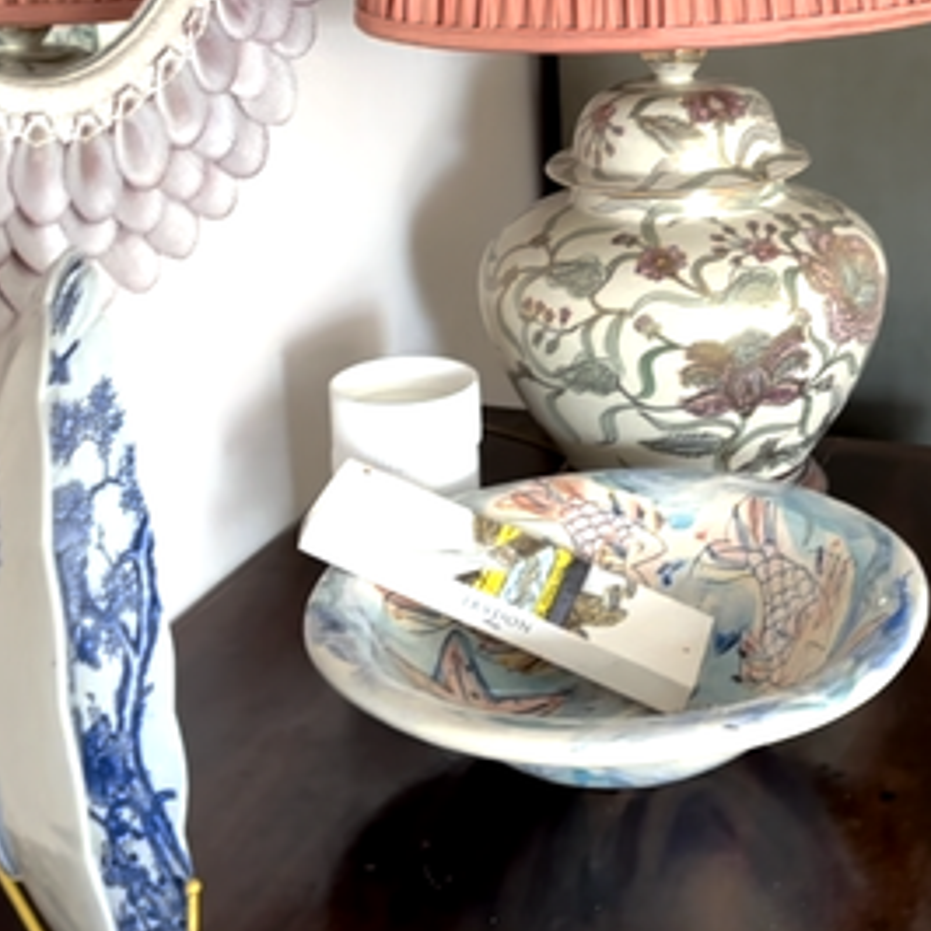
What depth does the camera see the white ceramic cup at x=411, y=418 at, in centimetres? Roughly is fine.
162 centimetres.
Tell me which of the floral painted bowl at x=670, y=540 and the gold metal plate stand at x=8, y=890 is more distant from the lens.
The floral painted bowl.
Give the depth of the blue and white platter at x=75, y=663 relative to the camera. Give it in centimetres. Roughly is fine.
114 centimetres.
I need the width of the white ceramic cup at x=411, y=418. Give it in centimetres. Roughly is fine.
8 centimetres.
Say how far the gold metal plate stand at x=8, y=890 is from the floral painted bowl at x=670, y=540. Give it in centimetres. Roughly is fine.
45 centimetres.
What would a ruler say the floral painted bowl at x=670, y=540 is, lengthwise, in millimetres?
295 millimetres.
